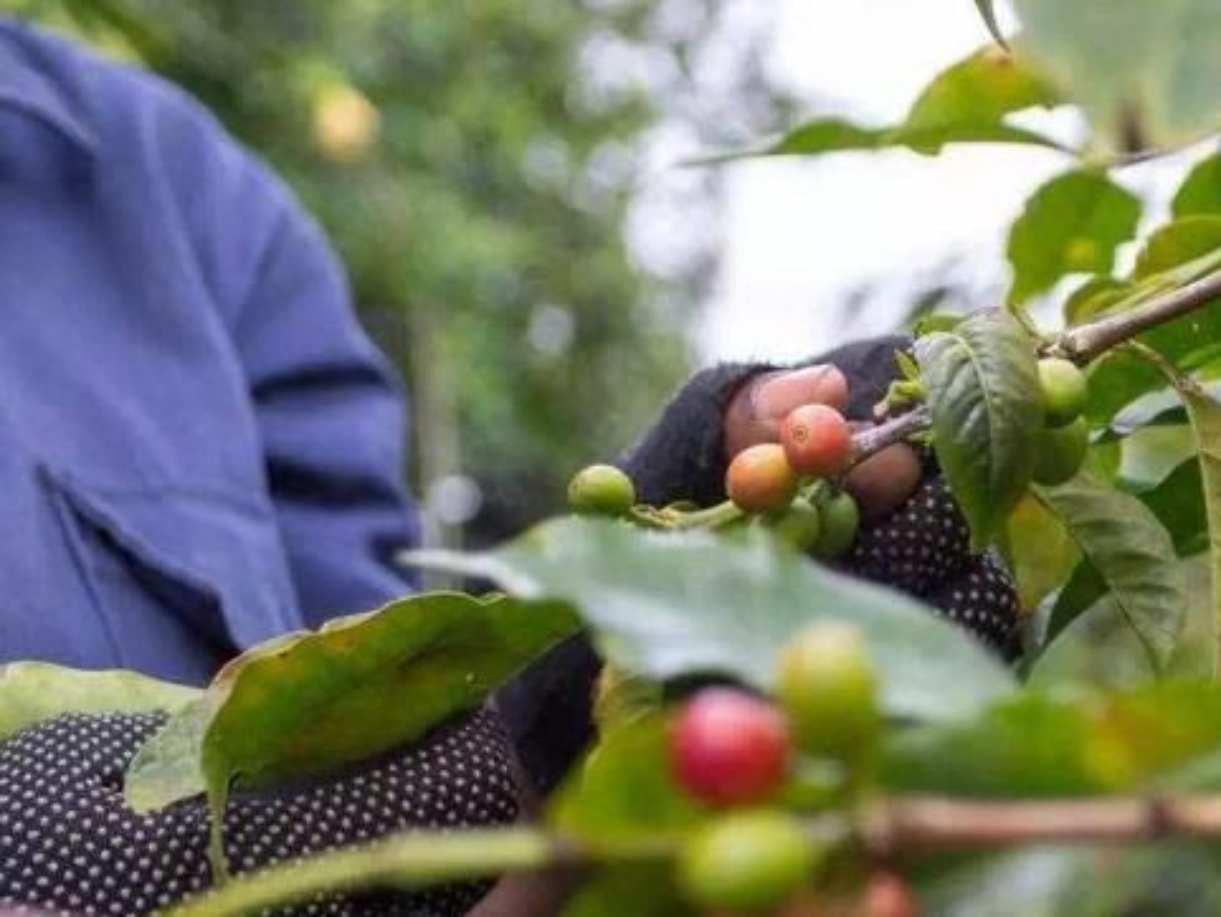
nearer the camera, the red coffee cherry located at x=730, y=748 or the cluster of coffee cherries located at x=758, y=487: red coffee cherry
distance camera to the coffee cherry located at x=829, y=690 (cm): 42
farther one between the surface at x=1204, y=621 and the surface at x=1196, y=64: surface at x=1204, y=621
